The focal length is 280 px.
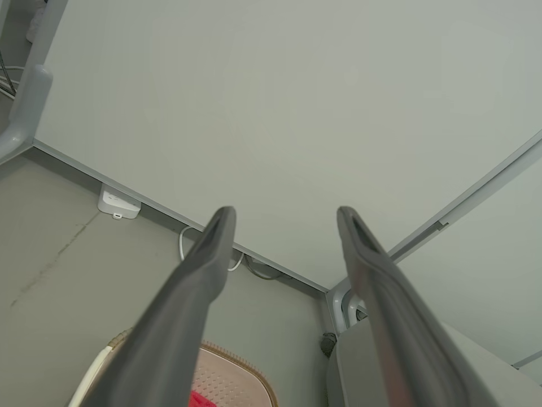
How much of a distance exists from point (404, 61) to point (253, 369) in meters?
0.654

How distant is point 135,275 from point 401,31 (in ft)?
2.484

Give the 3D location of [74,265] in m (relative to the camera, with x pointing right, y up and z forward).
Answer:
(-0.391, -0.125, 0.579)

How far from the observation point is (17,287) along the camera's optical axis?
494 mm

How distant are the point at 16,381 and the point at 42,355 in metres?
0.046

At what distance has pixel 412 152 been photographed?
644 millimetres

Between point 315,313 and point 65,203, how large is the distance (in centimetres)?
77.3

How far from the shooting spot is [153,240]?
0.740m

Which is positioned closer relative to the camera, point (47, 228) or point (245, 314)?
point (47, 228)

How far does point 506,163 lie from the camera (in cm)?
66.0

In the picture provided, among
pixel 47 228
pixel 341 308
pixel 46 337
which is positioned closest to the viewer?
pixel 46 337

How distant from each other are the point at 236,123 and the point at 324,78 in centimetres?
21.1

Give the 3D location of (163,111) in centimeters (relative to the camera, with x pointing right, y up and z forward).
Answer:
(-22.5, 19.3, 59.3)

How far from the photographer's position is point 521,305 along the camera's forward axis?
0.990 metres

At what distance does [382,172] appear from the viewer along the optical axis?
0.676m

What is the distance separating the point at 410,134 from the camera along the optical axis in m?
0.618

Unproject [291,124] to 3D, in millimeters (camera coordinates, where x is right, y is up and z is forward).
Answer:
(45, 177, 608)

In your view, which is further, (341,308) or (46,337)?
(341,308)

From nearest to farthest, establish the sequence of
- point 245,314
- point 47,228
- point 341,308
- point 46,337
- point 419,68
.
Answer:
point 46,337, point 419,68, point 47,228, point 245,314, point 341,308

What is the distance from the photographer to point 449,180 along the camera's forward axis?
687mm

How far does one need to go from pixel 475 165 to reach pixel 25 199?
1.050 metres

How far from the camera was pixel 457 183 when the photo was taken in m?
0.695

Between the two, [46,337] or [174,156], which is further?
[174,156]
